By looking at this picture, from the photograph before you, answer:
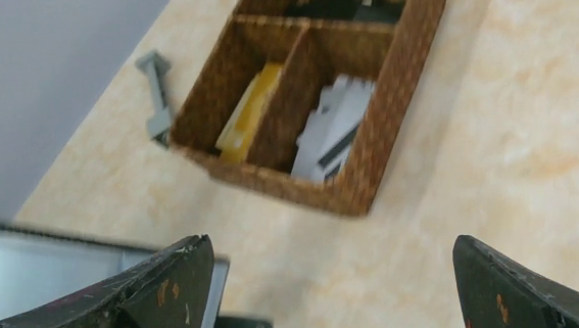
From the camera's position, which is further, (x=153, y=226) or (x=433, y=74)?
(x=153, y=226)

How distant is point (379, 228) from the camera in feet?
1.256

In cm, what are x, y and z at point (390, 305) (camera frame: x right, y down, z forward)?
(8.3, 11.5, 35.0)

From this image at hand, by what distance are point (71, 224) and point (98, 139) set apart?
11.6 centimetres

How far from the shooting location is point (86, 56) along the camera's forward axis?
2.194 feet

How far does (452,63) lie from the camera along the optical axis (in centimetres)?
42.2

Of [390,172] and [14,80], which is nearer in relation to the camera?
[390,172]

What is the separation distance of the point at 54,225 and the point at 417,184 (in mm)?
446

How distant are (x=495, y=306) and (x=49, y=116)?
683 millimetres

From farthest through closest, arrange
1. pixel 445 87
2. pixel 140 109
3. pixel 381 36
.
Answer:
1. pixel 140 109
2. pixel 445 87
3. pixel 381 36

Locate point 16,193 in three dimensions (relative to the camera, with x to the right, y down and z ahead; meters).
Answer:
(-0.377, 0.042, 0.658)

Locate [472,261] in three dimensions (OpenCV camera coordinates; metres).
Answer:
(0.053, 0.028, 0.122)

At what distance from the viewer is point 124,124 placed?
23.58 inches

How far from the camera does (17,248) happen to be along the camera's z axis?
0.214 m

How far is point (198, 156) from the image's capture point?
1.330ft

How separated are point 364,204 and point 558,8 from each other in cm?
26.5

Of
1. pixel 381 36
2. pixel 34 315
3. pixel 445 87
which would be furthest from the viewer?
pixel 445 87

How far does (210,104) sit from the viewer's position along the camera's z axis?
470 mm

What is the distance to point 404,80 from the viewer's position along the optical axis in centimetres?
39.6

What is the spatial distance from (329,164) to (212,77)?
0.152 metres

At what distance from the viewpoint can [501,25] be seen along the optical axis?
1.366 feet

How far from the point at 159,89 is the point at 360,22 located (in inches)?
10.12

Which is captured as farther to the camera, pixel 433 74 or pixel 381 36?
pixel 433 74
